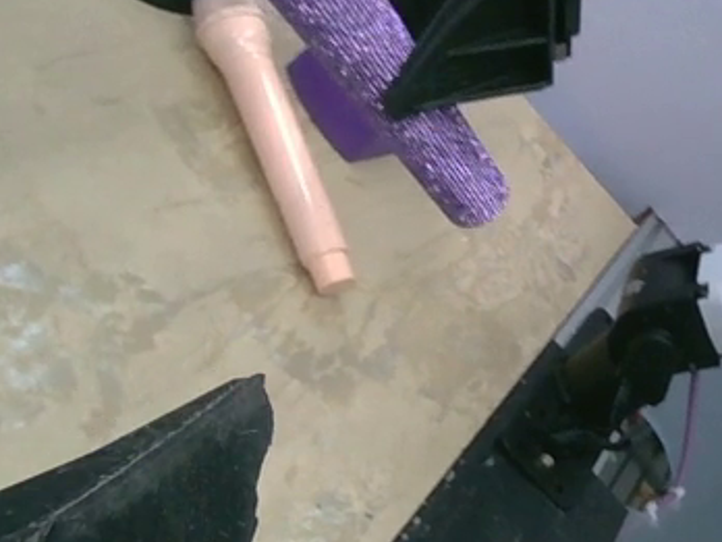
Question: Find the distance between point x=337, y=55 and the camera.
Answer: 0.385 meters.

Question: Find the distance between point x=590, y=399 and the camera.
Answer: 0.632 meters.

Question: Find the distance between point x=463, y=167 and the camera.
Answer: 0.435 meters.

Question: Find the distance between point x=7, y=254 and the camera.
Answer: 0.510 meters.

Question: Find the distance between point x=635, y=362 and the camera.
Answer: 0.578 meters.

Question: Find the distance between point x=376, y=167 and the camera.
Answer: 0.704 meters.

